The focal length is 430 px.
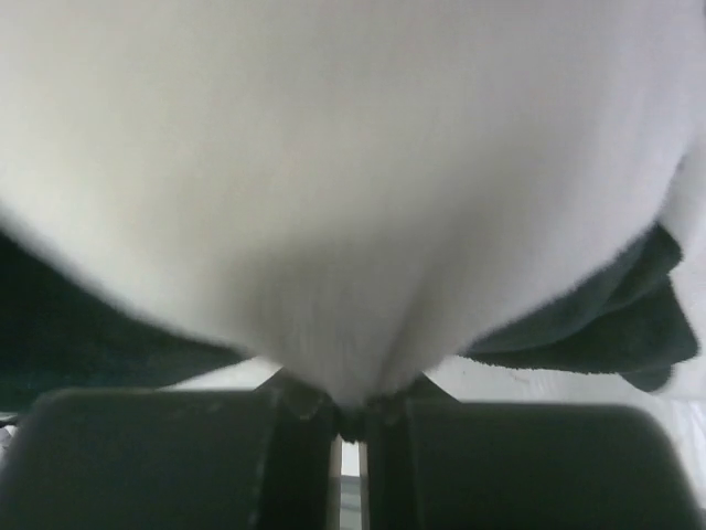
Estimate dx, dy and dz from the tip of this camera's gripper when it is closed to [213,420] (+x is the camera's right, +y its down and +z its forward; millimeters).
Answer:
(-9, -6, -118)

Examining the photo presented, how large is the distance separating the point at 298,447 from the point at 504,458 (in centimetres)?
2.3

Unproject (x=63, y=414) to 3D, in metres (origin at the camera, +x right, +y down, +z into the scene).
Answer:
(-0.022, 0.011, 0.032)

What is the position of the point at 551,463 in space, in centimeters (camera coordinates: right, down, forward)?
(1.4, 1.3, 2.9)

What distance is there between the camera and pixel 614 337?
169 millimetres

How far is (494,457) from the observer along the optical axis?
0.029 metres

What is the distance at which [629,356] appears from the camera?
16.8cm

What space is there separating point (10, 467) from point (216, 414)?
1.4cm

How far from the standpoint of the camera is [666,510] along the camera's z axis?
0.089 feet

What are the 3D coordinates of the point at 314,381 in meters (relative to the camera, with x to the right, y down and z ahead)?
(-0.007, 0.022, 0.084)

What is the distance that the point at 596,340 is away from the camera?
0.555ft

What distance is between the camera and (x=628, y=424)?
3.1 cm

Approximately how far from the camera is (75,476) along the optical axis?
0.095 feet

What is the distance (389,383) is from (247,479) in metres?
0.053

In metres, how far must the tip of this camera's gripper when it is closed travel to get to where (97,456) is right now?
0.121

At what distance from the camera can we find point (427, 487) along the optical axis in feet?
0.098

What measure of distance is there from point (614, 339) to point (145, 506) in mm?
185

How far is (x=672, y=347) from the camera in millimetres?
169

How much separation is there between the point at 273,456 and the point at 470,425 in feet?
0.064
